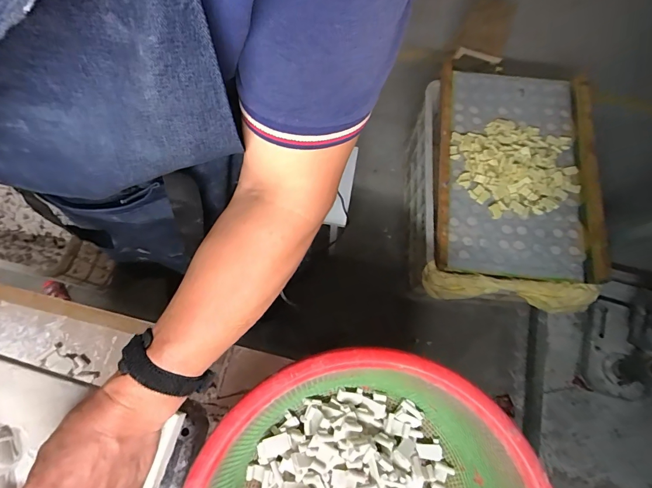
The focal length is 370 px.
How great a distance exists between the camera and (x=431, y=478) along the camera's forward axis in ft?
1.791

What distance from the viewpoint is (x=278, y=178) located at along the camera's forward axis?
26.8 cm

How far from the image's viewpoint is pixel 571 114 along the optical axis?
1120 millimetres

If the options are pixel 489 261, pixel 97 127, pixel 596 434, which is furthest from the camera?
pixel 596 434

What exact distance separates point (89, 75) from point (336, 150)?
151mm

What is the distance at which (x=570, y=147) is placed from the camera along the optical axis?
1055mm

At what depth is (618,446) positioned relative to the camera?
104.3 cm

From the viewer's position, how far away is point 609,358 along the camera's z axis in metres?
1.078

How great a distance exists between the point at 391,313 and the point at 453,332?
216 millimetres

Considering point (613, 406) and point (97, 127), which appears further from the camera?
point (613, 406)

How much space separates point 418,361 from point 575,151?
3.005ft

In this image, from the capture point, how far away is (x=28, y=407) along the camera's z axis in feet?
1.130

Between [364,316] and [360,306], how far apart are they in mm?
39

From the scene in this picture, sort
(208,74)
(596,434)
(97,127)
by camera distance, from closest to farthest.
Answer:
1. (208,74)
2. (97,127)
3. (596,434)

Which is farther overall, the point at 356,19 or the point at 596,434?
the point at 596,434

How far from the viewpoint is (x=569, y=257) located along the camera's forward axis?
37.21 inches

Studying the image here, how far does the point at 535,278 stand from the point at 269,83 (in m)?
0.920

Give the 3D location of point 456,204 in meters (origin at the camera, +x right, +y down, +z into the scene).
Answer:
(0.351, -0.106, 1.004)

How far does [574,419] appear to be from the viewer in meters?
1.091

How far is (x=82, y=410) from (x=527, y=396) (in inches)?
46.80

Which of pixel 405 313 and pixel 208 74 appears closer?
pixel 208 74

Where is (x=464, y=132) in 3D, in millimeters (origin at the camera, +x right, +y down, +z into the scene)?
(398, -321, 1069)

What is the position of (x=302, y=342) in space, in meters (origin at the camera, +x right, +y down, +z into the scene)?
(-0.089, 0.379, 1.437)
